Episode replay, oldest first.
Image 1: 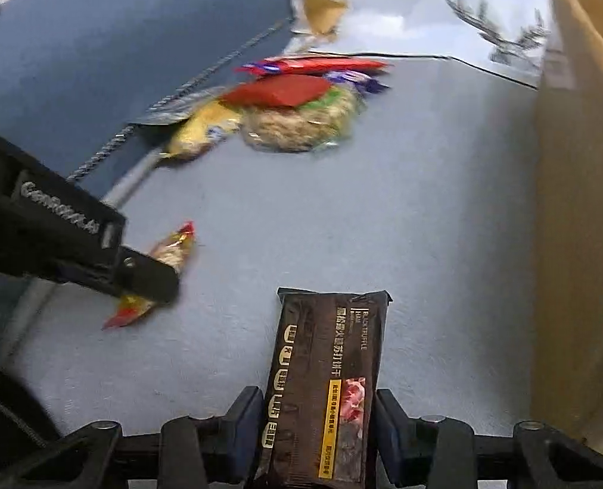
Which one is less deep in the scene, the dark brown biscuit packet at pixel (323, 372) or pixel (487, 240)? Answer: The dark brown biscuit packet at pixel (323, 372).
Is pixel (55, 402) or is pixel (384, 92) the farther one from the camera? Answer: Pixel (384, 92), I'd say.
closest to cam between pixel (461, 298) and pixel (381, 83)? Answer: Pixel (461, 298) is closer to the camera.
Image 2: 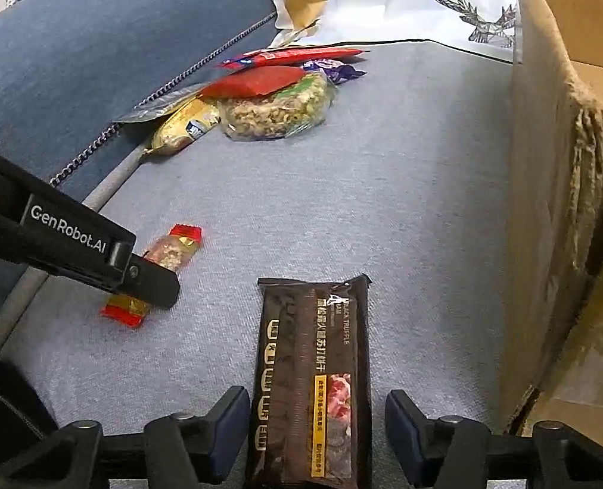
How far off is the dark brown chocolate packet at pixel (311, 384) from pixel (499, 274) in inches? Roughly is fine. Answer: 5 inches or so.
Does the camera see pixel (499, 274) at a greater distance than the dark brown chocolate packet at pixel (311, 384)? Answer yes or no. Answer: Yes.
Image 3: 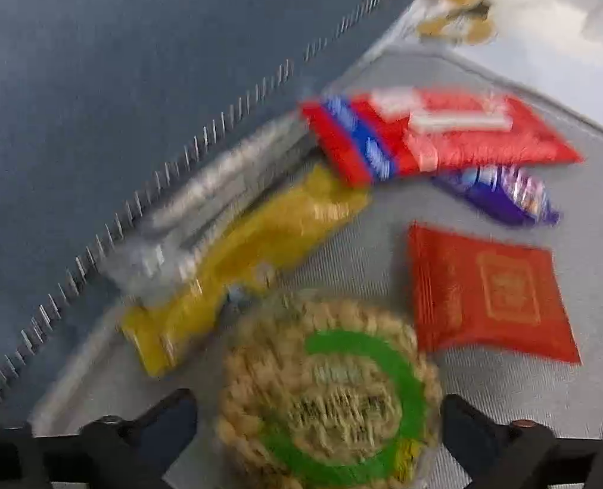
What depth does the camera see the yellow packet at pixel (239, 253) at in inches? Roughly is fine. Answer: The depth is 7 inches.
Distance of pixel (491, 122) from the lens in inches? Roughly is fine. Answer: Roughly 8 inches.
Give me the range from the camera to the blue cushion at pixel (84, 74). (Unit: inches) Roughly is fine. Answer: Looks like 5 inches.
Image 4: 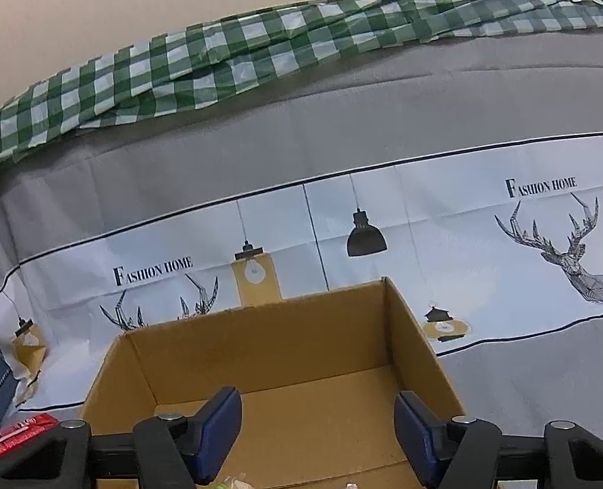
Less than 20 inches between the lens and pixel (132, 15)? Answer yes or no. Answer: No.
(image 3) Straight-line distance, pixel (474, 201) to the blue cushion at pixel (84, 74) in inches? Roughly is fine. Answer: Roughly 7 inches in a straight line.
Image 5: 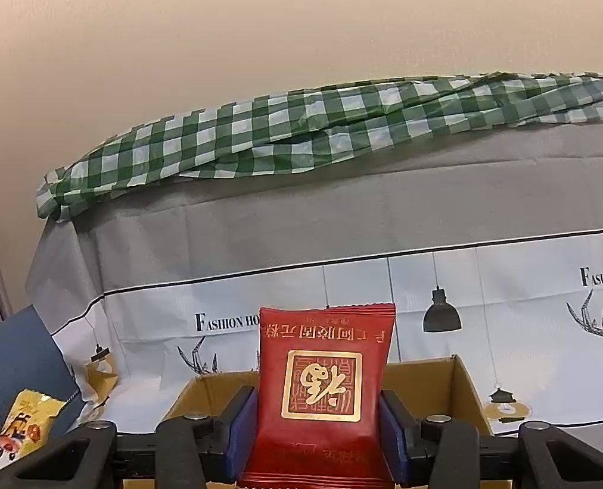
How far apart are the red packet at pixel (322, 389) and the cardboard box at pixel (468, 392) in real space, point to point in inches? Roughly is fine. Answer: 11 inches or so.
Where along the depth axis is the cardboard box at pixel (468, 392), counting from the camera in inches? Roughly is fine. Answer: It's about 14 inches away.
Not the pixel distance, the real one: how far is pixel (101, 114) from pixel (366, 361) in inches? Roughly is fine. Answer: Around 37 inches, point to point.
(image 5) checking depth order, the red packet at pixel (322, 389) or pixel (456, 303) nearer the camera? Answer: It's the red packet at pixel (322, 389).
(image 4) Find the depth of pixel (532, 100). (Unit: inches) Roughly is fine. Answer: Roughly 24 inches.
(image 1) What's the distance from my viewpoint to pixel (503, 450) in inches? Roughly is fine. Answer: Depth: 3 inches.
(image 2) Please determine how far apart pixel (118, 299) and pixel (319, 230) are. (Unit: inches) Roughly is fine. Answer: Straight line: 4 inches.
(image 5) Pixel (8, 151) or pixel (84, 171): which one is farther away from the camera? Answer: Probably pixel (8, 151).
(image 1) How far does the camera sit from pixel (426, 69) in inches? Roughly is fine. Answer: About 16 inches.
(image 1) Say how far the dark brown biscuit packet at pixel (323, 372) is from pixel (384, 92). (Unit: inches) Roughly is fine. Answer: approx 12 inches
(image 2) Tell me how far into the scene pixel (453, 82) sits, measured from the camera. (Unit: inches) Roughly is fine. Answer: Around 14 inches.
